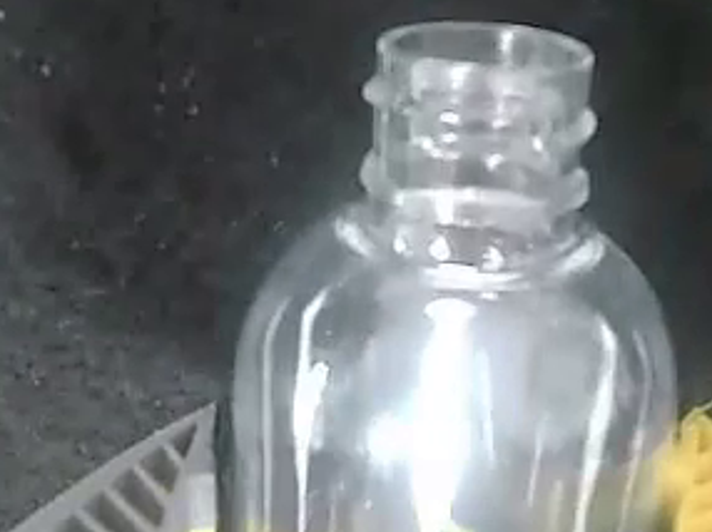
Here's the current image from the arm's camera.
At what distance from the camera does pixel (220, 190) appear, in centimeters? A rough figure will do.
13cm
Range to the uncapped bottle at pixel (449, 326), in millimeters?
105mm
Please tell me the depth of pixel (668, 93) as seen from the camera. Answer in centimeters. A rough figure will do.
13cm
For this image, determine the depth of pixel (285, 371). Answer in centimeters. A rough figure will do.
11cm
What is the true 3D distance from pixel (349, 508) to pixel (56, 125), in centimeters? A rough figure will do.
6cm
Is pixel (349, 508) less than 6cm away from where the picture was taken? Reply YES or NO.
NO
